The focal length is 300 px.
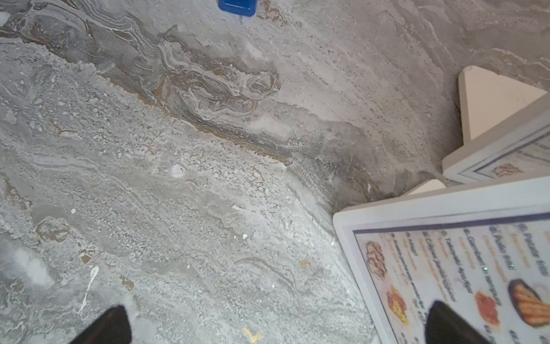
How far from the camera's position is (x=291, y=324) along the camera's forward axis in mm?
240

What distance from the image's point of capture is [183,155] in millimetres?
238

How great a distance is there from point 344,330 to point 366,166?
12.2cm

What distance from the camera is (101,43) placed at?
0.770ft

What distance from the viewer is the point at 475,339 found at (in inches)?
3.09

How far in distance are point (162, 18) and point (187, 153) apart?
0.357 ft

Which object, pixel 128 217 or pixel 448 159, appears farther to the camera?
pixel 448 159

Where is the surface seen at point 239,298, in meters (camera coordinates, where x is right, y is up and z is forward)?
(-0.026, -0.087, 0.236)

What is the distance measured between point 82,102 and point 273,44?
158mm

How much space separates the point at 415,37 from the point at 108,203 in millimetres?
296

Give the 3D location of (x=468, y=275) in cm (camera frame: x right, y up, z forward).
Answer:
(8.9, -4.3, 14.3)

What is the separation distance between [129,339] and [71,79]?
8.10 inches

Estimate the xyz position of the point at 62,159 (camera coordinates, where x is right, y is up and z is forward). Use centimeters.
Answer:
(-15.6, 1.0, 22.4)

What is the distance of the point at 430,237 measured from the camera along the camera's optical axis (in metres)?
0.16

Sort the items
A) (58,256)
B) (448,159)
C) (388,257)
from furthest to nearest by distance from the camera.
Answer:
(448,159) → (58,256) → (388,257)

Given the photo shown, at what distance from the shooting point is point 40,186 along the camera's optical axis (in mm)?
221

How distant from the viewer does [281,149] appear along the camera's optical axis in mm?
250

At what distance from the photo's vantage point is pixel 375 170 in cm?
26.1

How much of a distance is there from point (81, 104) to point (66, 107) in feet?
0.03

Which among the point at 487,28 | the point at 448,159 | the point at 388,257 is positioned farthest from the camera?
the point at 487,28

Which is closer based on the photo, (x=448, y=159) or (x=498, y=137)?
(x=498, y=137)

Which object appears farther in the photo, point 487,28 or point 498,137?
point 487,28

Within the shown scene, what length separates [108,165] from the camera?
0.751 ft
